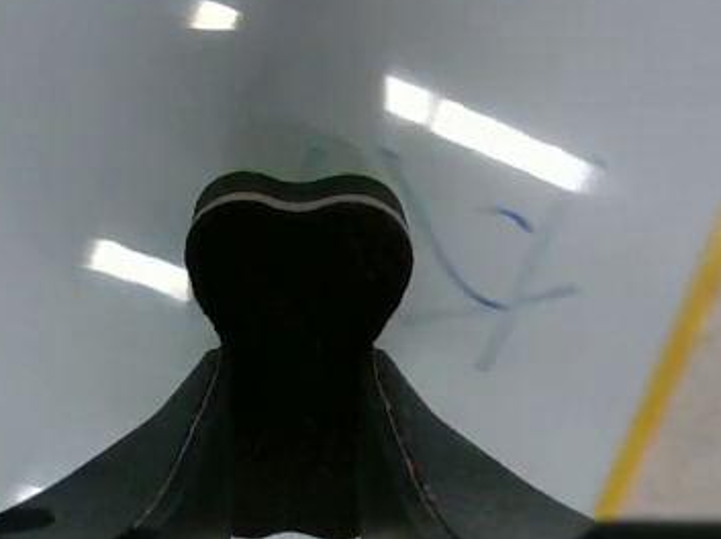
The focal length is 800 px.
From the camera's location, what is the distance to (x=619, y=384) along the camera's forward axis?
0.194 meters

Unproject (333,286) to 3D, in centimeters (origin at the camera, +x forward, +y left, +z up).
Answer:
(14.4, 0.5, -0.3)

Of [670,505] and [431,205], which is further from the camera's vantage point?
[670,505]

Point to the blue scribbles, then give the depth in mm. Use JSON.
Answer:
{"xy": [489, 303], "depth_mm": 183}

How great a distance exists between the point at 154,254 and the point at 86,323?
0.92 inches

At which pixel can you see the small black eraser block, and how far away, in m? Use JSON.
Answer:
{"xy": [301, 248], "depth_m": 0.141}

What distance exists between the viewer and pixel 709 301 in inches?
7.41

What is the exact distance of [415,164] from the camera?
0.557 feet

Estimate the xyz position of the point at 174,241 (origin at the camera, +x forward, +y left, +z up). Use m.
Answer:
(0.172, 0.041, 0.006)

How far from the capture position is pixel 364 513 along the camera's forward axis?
122 millimetres

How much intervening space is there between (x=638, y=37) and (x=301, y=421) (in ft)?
0.334

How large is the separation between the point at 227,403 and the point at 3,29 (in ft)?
0.298

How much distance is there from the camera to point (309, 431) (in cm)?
15.3

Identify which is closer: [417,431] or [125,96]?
[417,431]

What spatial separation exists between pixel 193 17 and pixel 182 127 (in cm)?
2.2

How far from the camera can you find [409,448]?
99 mm

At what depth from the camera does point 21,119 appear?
6.31 inches

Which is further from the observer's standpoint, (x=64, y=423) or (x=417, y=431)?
(x=64, y=423)

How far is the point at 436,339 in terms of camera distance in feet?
0.607
